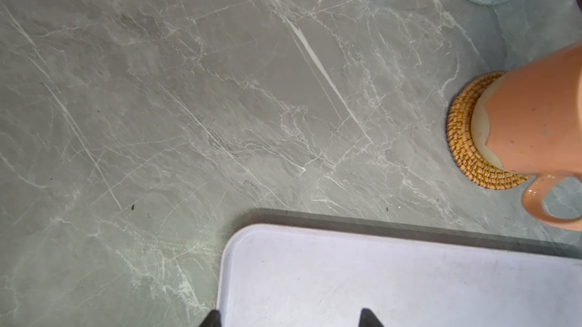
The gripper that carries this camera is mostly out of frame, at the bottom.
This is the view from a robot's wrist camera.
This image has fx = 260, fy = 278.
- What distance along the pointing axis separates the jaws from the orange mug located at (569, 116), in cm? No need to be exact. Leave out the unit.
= 9
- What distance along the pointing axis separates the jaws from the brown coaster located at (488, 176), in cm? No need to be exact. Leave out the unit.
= 16
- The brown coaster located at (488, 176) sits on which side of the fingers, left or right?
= right
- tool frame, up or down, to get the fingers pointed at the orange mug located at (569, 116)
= up
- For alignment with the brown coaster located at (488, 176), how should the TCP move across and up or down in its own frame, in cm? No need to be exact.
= right: 19, down: 2
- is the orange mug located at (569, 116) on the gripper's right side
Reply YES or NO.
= YES
